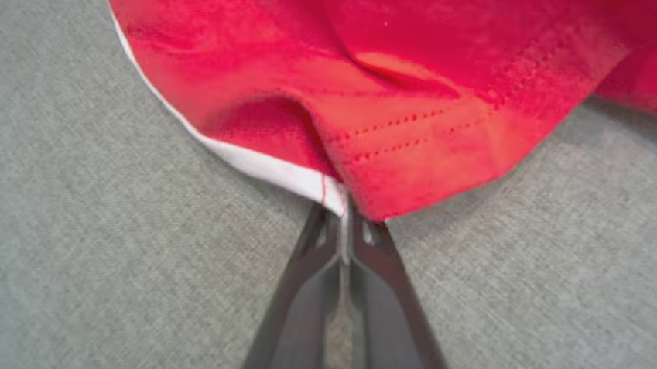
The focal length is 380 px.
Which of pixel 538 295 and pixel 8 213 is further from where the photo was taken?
pixel 8 213

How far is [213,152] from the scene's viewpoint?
10.7cm

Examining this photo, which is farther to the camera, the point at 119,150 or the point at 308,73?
the point at 119,150

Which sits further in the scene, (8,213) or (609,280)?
(8,213)

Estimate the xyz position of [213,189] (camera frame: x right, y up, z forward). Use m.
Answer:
(-0.033, -0.002, 0.113)

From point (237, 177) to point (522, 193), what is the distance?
3.17 inches

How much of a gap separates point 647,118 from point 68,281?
178 mm

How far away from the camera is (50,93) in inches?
5.28

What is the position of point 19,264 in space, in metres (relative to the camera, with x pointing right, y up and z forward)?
(-0.095, -0.025, 0.117)

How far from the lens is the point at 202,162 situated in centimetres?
11.7

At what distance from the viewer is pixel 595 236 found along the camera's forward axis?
99 mm

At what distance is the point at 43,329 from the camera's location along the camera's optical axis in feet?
0.36

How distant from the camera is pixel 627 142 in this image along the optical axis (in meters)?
0.11

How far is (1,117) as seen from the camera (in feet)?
0.44

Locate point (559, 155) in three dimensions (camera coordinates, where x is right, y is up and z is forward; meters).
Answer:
(0.066, 0.008, 0.107)

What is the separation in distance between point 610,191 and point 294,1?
0.10 meters

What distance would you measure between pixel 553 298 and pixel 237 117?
0.09m

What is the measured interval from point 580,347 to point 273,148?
0.09m

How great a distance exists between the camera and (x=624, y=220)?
0.329 ft

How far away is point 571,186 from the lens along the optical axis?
10.4cm

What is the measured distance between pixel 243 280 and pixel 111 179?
55 mm
